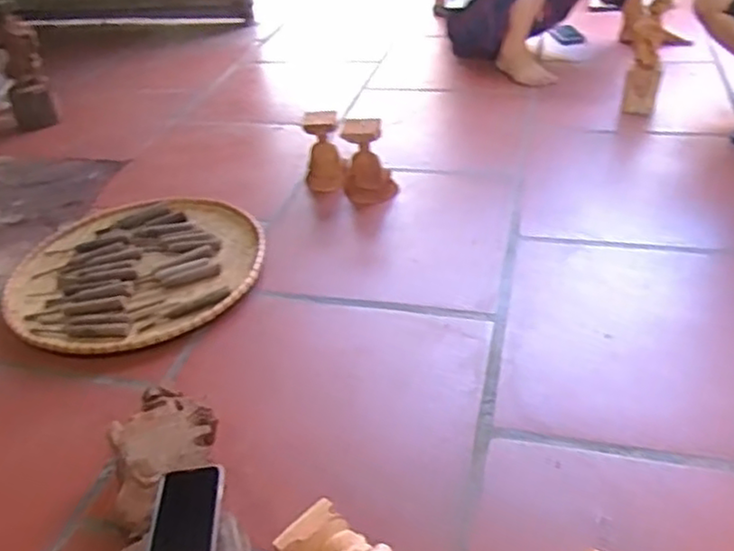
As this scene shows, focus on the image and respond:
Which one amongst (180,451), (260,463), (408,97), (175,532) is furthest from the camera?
(408,97)

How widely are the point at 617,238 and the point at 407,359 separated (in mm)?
518

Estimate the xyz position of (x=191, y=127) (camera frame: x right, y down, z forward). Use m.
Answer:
(-0.499, -0.420, 1.913)

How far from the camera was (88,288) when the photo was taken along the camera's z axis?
4.245 feet

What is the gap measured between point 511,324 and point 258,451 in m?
0.467

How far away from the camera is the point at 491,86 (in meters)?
2.021

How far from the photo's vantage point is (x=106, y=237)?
144.2 cm

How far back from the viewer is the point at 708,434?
940 mm

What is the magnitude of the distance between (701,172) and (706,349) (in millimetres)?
590

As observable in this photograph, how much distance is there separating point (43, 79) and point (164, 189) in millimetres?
617

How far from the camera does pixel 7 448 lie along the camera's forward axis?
1.023 m

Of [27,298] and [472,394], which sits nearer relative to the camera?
[472,394]

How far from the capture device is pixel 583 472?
0.900m

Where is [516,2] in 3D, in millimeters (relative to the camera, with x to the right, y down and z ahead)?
(416, -759, 1895)

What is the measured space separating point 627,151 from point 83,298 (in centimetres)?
129.4

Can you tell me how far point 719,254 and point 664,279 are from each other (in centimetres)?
12.1

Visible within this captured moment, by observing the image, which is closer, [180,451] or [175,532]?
[175,532]

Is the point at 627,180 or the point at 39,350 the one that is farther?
the point at 627,180

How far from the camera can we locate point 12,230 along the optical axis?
4.862ft

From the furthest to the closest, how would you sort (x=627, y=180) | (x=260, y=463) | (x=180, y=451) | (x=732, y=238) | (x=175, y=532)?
(x=627, y=180), (x=732, y=238), (x=260, y=463), (x=180, y=451), (x=175, y=532)

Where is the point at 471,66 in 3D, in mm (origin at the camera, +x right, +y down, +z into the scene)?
(320, -640, 2081)

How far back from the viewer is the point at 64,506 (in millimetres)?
1008

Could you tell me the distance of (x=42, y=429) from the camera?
1.047 metres
